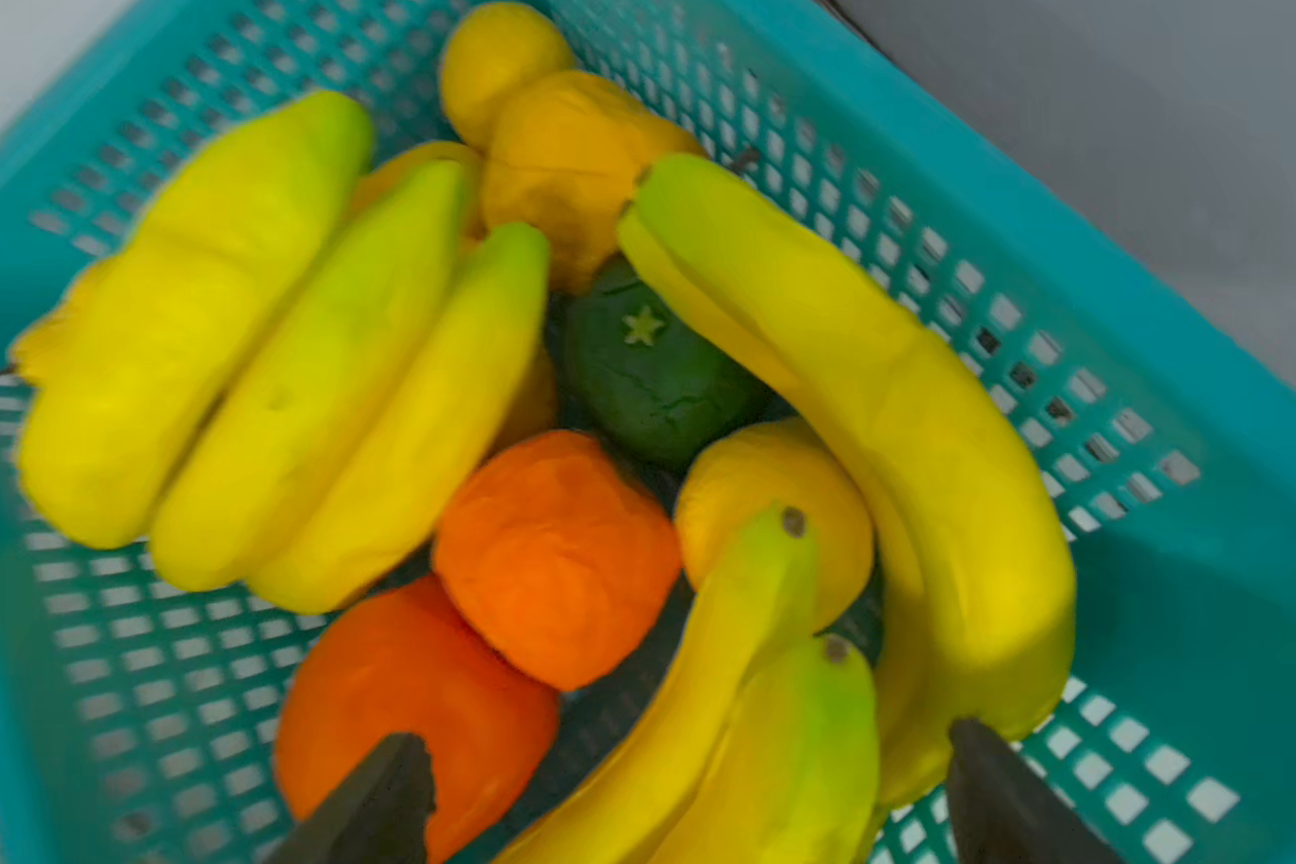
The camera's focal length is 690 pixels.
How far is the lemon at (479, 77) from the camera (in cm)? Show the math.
True size ≈ 5.0 cm
Edge pixels: (444, 112), (545, 16)
Size in the image = √((545 - 444)² + (112 - 16)²) = 139 px
Distance from the camera = focal length × true size / size in the image = 690 × 5.0 / 139 = 24.8 cm
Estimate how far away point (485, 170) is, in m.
0.23
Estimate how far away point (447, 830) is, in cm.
18.1
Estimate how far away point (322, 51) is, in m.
0.25
